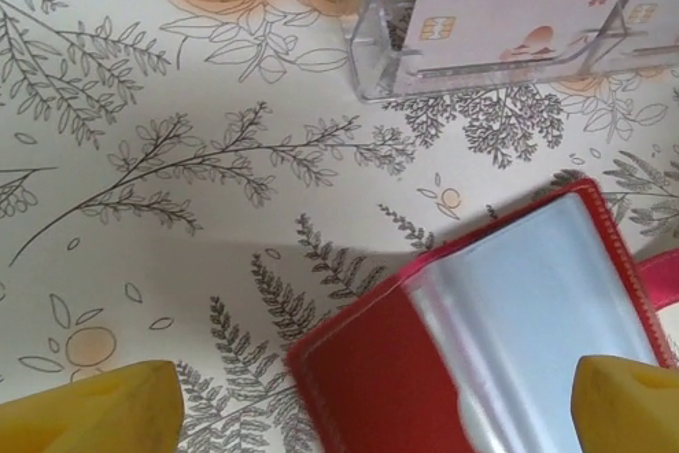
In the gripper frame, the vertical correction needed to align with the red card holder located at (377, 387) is 2.4 inches down.
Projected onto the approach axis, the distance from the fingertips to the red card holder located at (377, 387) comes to 2.2 inches.
